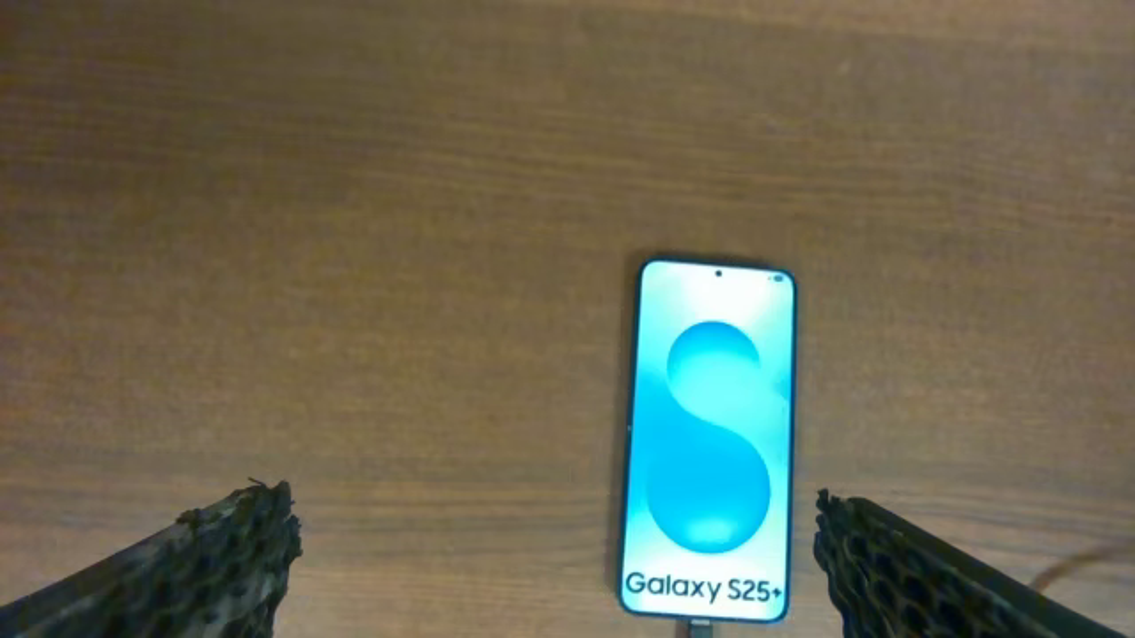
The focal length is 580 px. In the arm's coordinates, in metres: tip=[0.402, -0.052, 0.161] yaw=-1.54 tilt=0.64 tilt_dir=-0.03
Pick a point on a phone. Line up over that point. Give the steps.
Phone: at (706, 497)
Spot straight below the gripper: (548, 461)
Error right in the picture: about 0.071 m
Error up in the picture: about -0.015 m
Picture right, in the arm's axes = (cos(yaw), sin(yaw)) = (cos(-1.54), sin(-1.54)) = (0.031, -1.000)
Picture up, in the arm's axes = (-sin(yaw), cos(yaw)) = (1.000, 0.031)
Move = error right * picture right + error up * picture up = 0.071 * (0.031, -1.000) + (-0.015) * (1.000, 0.031) = (-0.013, -0.071) m
New position = tip + move = (0.402, -0.052) + (-0.013, -0.071) = (0.389, -0.123) m
Distance to move = sqrt((-0.013)^2 + (-0.071)^2) = 0.072 m
Already lined up (within 0.02 m)? 0.072 >= 0.02, so no
